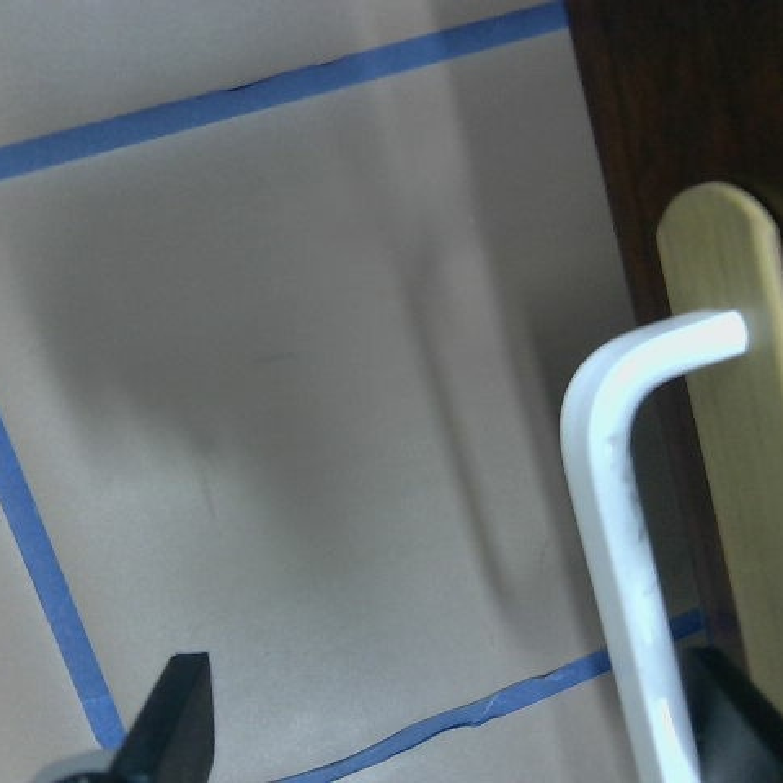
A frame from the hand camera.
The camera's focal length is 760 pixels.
Prompt: How should I move — left/right, up/down — so the gripper aims at the white bent bar?
a: left by 3 cm, down by 6 cm
b: right by 3 cm, up by 6 cm
c: left by 3 cm, up by 6 cm
d: right by 3 cm, down by 6 cm
Response: b

